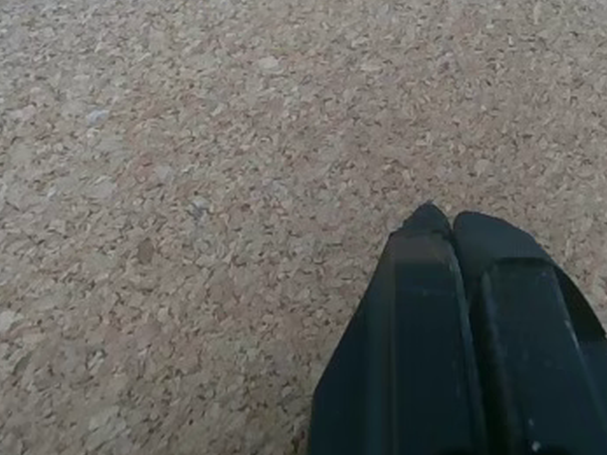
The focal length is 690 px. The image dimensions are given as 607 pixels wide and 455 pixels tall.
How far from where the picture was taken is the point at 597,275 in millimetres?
100

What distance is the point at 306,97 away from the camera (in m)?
0.123

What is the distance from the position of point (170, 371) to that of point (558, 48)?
0.090 metres

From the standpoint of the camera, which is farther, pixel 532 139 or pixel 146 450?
pixel 532 139

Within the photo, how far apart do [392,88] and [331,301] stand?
0.143 feet

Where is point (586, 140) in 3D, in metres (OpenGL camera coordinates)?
(0.049, 0.015, -0.113)

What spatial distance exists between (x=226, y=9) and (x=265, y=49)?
0.015m

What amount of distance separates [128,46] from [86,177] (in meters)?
0.031

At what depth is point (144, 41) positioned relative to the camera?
135 mm

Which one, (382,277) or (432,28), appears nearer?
(382,277)

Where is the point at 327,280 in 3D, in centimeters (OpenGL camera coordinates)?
(0.4, -0.8, -10.3)

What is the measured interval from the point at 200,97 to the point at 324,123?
23 millimetres

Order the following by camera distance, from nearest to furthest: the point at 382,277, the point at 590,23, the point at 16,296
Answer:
the point at 382,277
the point at 16,296
the point at 590,23

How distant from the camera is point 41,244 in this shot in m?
0.111

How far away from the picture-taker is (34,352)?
102 mm

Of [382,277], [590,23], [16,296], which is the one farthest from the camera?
[590,23]

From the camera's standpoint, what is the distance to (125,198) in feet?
0.375

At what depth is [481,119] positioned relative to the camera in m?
0.118

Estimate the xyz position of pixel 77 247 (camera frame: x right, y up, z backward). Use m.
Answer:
(-0.034, -0.003, -0.110)

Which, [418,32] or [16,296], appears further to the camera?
[418,32]

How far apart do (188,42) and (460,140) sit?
56 mm

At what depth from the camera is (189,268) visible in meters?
0.107

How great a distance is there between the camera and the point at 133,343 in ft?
0.331
